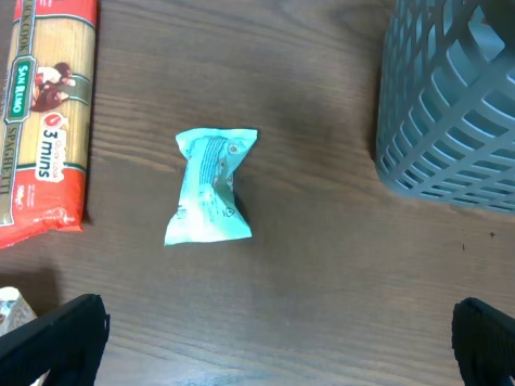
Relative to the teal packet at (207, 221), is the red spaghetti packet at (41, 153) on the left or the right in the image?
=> left
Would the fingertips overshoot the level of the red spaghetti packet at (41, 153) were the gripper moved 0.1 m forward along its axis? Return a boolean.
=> False
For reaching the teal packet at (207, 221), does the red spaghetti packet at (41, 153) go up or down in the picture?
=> down
